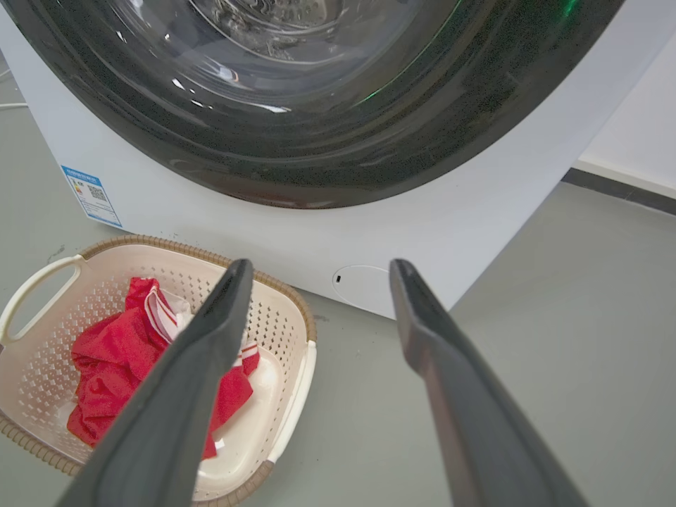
Looking through the camera, pixel (112,240) is about 16 in away.
Comparing how far pixel (329,333) and pixel (166,389) are from the camera, the nearer is pixel (166,389).
The vector from pixel (433,486) to pixel (329,333) has a length of 9 in.
The picture puts pixel (641,484) at a depth of 18 in.
Of pixel (447,118) and pixel (196,420), the one farther from the camera is pixel (447,118).
The depth of pixel (433,486) is 17 in.
